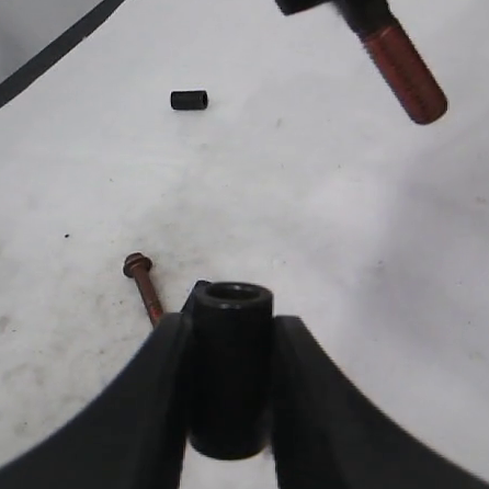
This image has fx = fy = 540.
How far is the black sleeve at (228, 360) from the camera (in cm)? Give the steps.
Physical span ≈ 3.6 cm
Edge pixels: (228, 282), (228, 459)
Span in pixels = 459 − 282 = 177 px
Depth = focal length × physical span / span in pixels = 540 × 3.6 / 177 = 11.0 cm
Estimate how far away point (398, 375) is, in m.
0.281
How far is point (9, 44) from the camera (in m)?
1.007
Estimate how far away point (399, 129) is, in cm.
42.8
